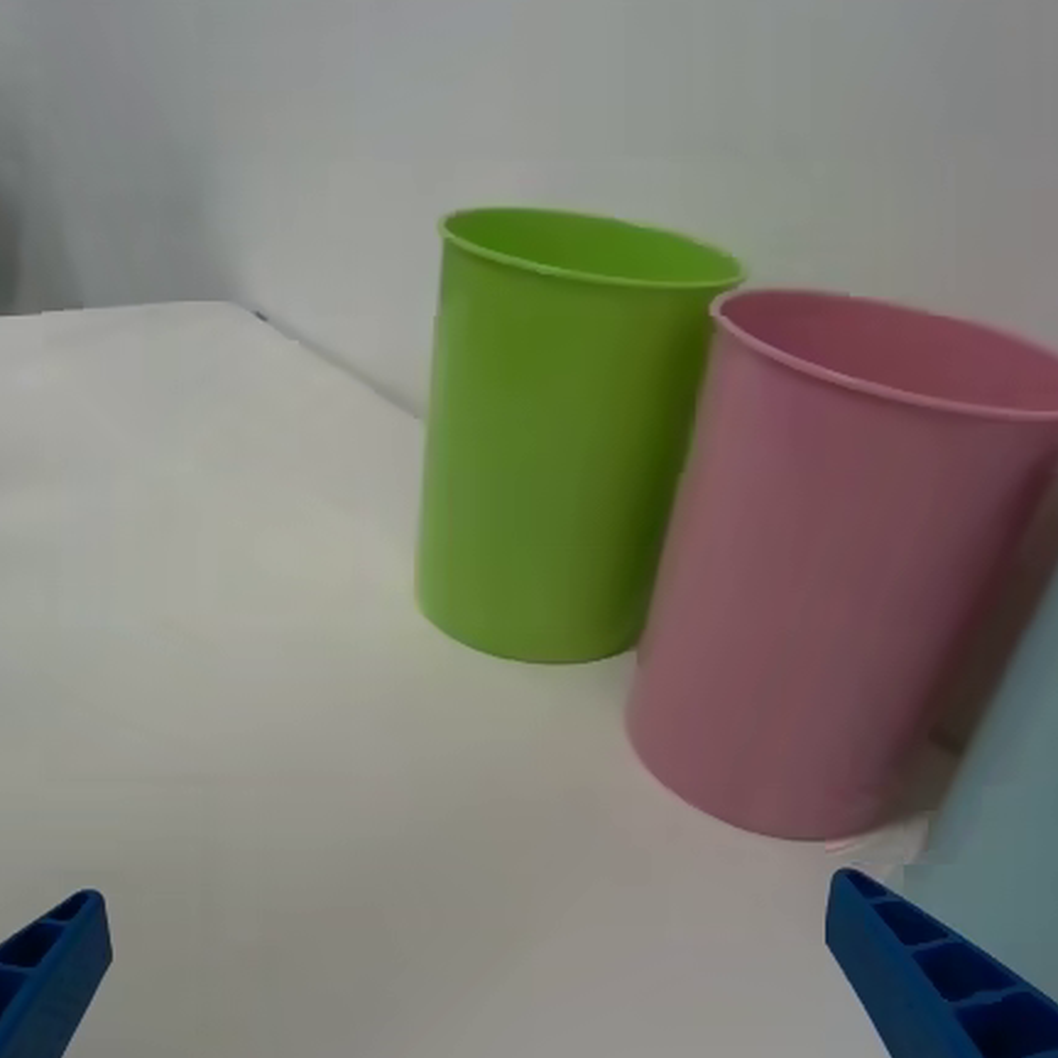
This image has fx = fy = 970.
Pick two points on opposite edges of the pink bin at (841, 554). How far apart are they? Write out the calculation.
Real span ≈ 26.5 cm
Opposite edges: (795, 838), (916, 310)
Span in the image = √((916 − 795)² + (838 − 310)²) = 542 px
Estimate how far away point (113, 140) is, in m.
1.22
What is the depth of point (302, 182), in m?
0.91
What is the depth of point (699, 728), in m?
0.46
